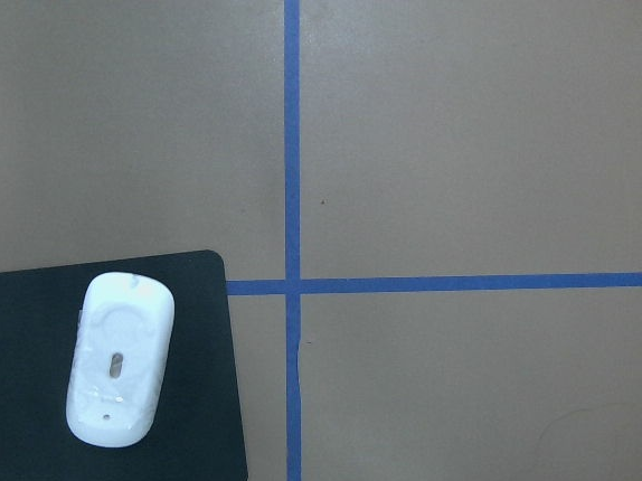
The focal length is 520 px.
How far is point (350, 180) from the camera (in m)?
0.351
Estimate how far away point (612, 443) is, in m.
0.373
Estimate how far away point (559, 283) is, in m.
0.365
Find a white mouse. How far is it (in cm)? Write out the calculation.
Location: (129, 308)
Edges: (104, 447), (134, 274)
Span in pixels = √((134 - 104)² + (447 - 274)²) = 176 px
Actual span ≈ 10.8 cm
Distance from the camera = focal length × actual span / span in pixels = 520 × 10.8 / 176 = 31.9 cm
